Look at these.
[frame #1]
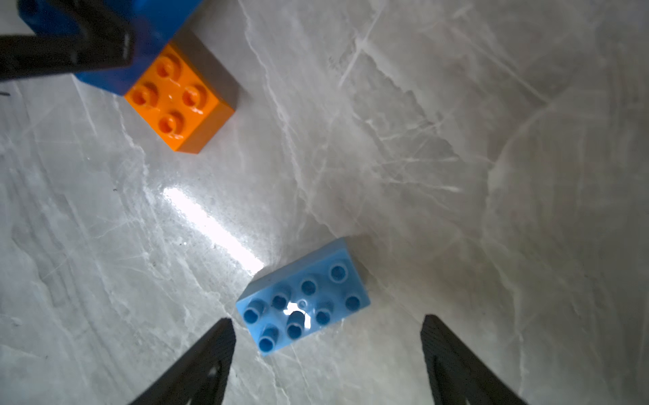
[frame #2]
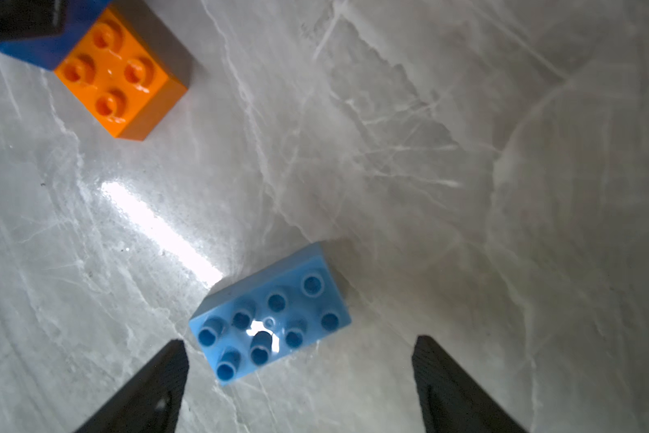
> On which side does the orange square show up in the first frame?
left
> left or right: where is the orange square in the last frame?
left
